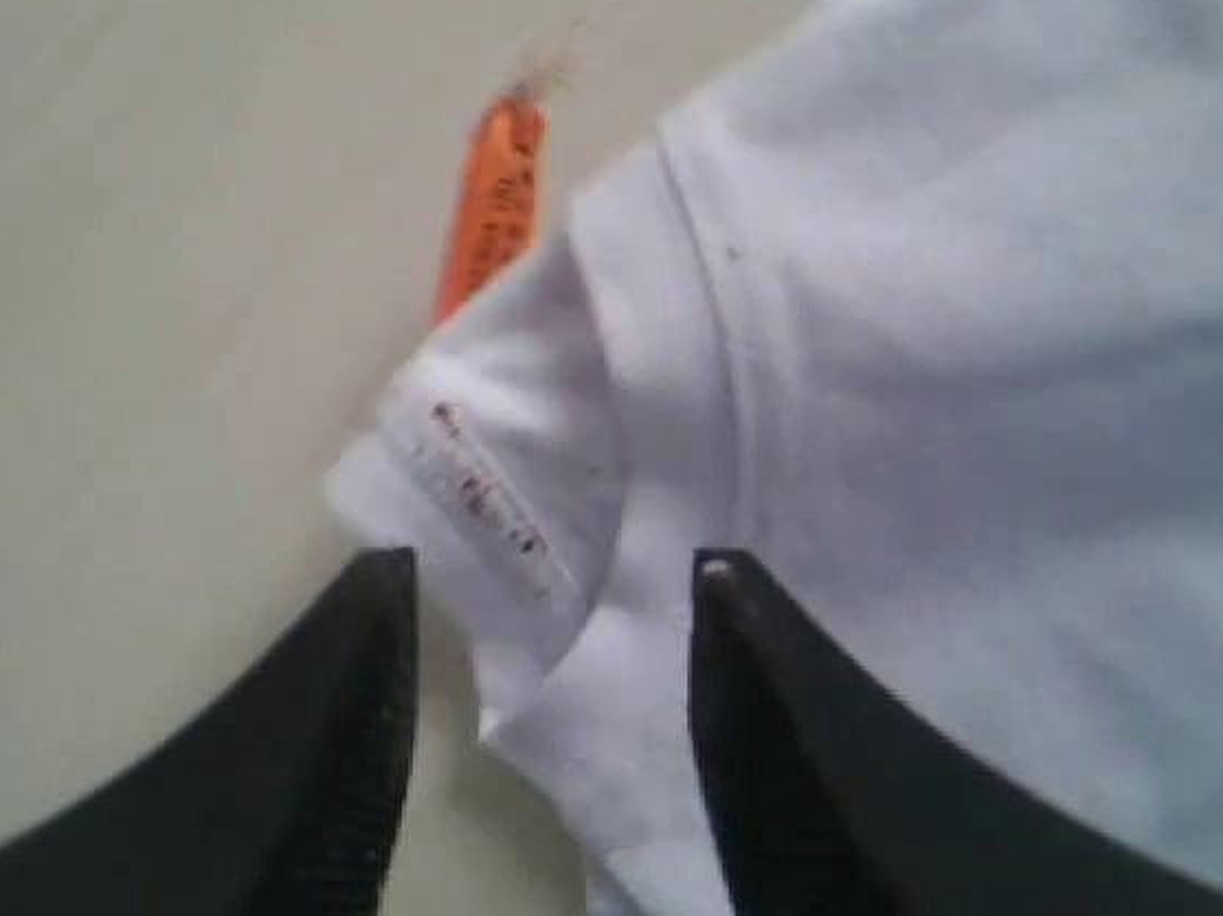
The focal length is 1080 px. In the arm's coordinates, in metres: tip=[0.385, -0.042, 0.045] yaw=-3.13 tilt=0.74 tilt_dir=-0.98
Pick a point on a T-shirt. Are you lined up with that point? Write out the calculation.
T-shirt: pixel (938, 449)
Going straight down, the gripper lands at: (742, 625)
Error right in the image ≈ 0.033 m
Error up in the image ≈ 0.028 m
Image right, in the arm's axes = (cos(yaw), sin(yaw)) = (cos(-3.13), sin(-3.13)) = (-1.000, -0.012)
Image up, in the arm's axes = (-sin(yaw), cos(yaw)) = (0.012, -1.000)
Move = error right * image right + error up * image up = 0.033 * (-1.000, -0.012) + 0.028 * (0.012, -1.000) = (-0.033, -0.028) m
New position = tip + move = (0.385, -0.042) + (-0.033, -0.028) = (0.352, -0.070) m
Length of the move = sqrt((-0.033)^2 + (-0.028)^2) = 0.043 m
Lined up (within 0.02 m)? 0.043 >= 0.02, so no
